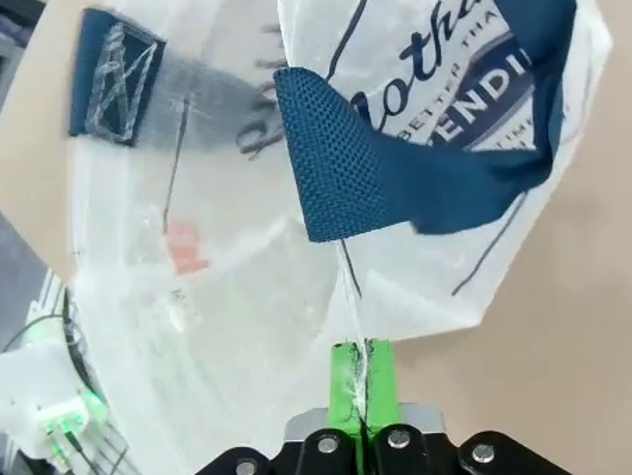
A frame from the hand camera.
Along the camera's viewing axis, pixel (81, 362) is 69 cm out.
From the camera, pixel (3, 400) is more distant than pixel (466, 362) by 23 cm.
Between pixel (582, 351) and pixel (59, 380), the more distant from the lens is pixel (59, 380).
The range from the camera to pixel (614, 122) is 31 cm.
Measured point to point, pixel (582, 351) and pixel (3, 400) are 69 cm apart.
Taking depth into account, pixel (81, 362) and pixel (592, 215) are 70 cm apart.
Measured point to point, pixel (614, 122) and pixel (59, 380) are 77 cm apart.
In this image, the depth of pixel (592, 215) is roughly 31 cm.
